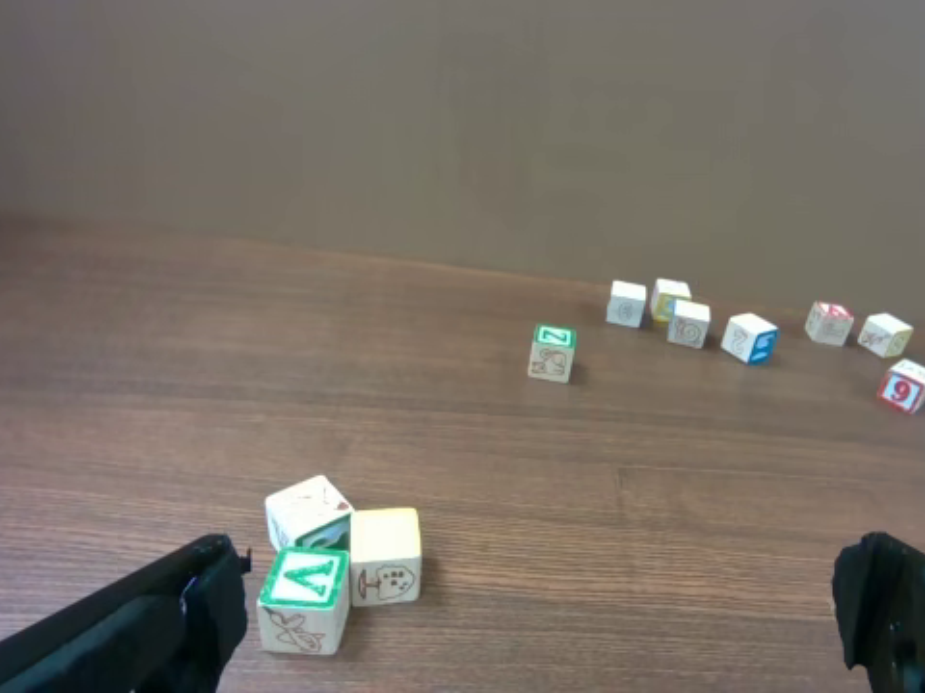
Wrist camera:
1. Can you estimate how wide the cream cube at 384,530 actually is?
2.9 centimeters.
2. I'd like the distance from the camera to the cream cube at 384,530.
28.0 centimeters.
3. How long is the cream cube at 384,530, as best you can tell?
4.1 centimeters.
